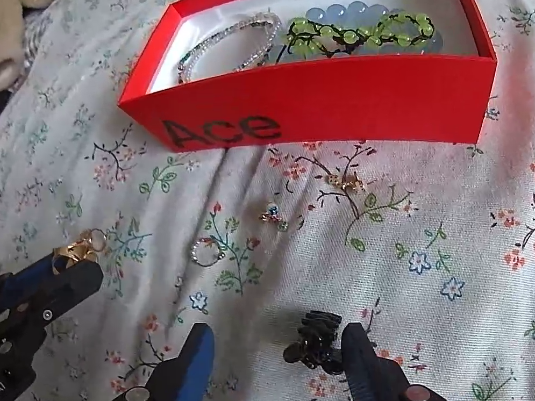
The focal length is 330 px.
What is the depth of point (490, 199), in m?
0.123
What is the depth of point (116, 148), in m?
0.218
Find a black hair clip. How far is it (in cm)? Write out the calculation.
Pixel: (313, 341)
Edge pixels: (311, 368), (327, 311)
Span in pixels = √((327 - 311)² + (368 - 311)²) = 59 px
True span ≈ 2.3 cm
Depth = focal length · true span / span in pixels = 330 · 2.3 / 59 = 12.9 cm
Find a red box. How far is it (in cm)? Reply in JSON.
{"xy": [343, 99], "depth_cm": 12.7}
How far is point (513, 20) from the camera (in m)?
0.140
